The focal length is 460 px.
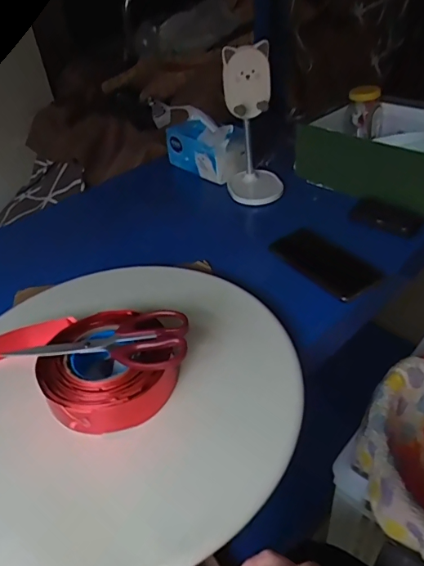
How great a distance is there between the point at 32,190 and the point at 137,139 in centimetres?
41.4

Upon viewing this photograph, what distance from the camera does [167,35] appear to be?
1.529 meters

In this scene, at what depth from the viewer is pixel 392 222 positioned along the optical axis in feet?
2.442

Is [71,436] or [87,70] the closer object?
[71,436]

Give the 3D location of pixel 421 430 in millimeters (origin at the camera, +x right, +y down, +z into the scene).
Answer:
(311, 219, 687)

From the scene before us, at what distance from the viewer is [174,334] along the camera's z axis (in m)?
0.485

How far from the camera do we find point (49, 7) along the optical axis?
1.433 meters

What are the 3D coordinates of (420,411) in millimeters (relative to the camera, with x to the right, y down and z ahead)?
(303, 186, 674)

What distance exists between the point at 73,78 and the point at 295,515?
1476mm

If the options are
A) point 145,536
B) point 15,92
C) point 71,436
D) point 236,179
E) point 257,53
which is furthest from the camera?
point 15,92

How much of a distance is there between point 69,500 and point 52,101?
1.468 meters

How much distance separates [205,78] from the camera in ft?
3.713

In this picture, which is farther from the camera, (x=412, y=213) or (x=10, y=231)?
(x=10, y=231)

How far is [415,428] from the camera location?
26.62 inches

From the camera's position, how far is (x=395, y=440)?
0.659 meters

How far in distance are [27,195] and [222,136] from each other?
864 mm

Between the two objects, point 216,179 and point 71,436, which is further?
point 216,179

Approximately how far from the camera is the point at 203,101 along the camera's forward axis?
1127mm

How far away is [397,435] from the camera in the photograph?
2.168 feet

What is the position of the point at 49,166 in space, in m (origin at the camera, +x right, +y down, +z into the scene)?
(-0.524, -0.375, 1.481)

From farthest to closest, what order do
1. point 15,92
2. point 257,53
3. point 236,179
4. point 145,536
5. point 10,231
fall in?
point 15,92, point 10,231, point 236,179, point 257,53, point 145,536

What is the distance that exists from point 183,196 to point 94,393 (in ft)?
2.133

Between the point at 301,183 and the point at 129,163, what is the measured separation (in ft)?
1.825
